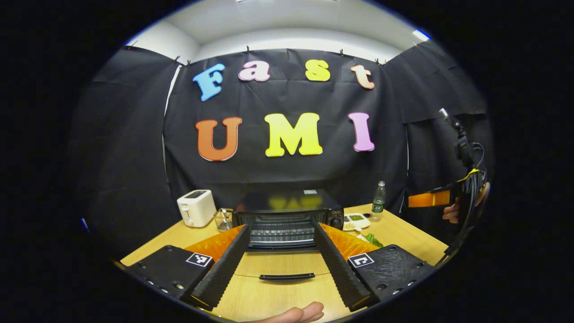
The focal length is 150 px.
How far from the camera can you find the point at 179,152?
2.367ft

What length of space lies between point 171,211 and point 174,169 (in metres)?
0.32

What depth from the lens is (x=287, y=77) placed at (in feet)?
2.58

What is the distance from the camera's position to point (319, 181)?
77.2 cm

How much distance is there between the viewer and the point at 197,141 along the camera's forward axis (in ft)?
2.45

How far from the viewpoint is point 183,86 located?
0.69 m

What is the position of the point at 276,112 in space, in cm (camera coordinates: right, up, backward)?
(-4.9, 35.0, -79.8)

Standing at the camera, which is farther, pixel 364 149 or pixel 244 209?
pixel 364 149

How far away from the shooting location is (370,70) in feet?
2.42

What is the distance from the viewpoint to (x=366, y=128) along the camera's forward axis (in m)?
0.77

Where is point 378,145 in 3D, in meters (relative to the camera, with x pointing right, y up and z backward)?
(0.614, 0.147, -0.791)

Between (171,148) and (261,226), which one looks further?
(171,148)

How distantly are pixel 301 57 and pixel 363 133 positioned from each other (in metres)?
0.79

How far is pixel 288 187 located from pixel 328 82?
2.748 ft

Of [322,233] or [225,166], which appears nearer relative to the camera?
[322,233]

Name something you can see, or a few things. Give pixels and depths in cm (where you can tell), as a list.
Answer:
- oven [287, 215]: 35.0 cm
- small glass [223, 219]
- wire rack [281, 233]
- table [403, 233]

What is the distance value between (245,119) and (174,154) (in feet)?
1.74

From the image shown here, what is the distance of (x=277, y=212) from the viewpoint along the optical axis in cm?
34.9
